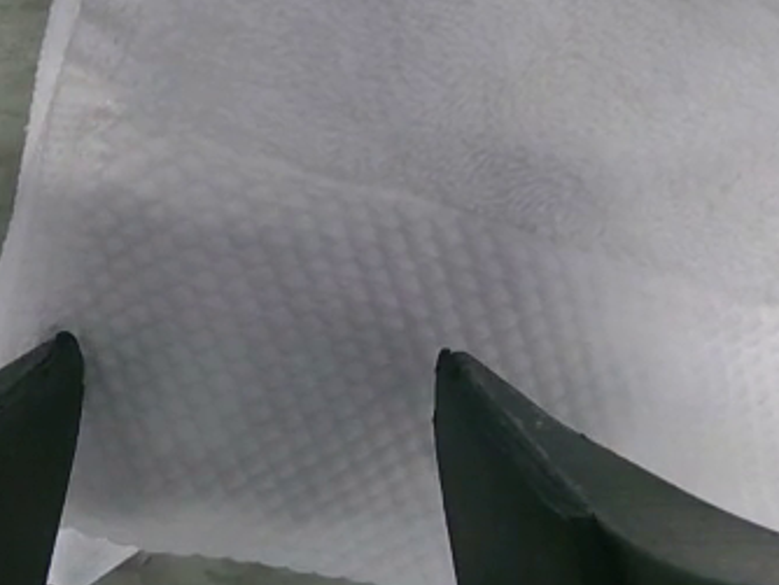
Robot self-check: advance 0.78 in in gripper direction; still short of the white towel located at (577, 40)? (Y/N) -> Y.
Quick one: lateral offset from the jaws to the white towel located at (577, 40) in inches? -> Right: 1.9 in.
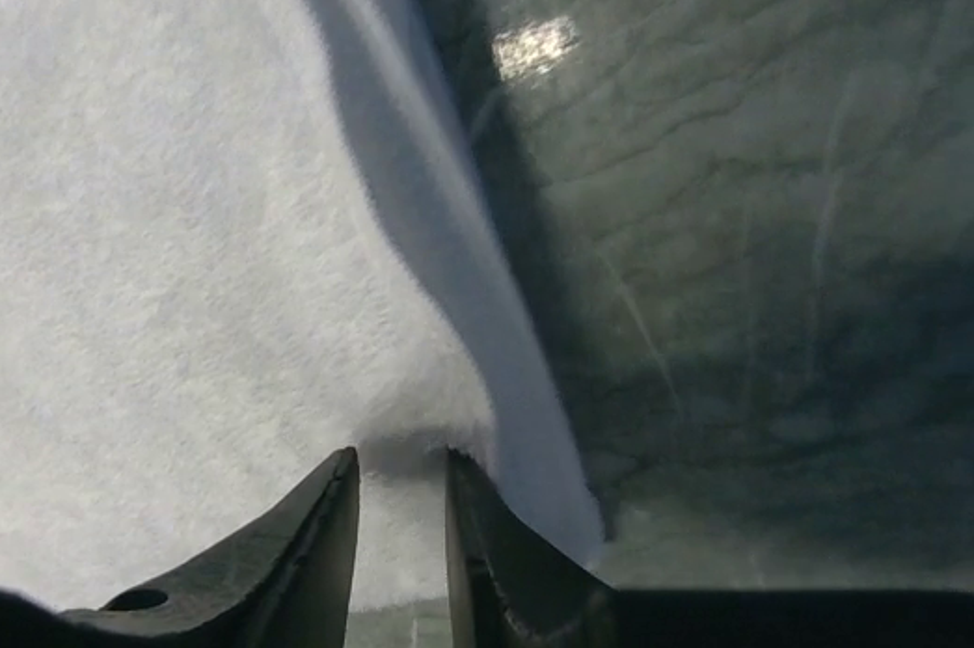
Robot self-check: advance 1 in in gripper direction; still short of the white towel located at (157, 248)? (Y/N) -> Y.
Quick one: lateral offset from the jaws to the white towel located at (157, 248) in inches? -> Left: 2.2 in.
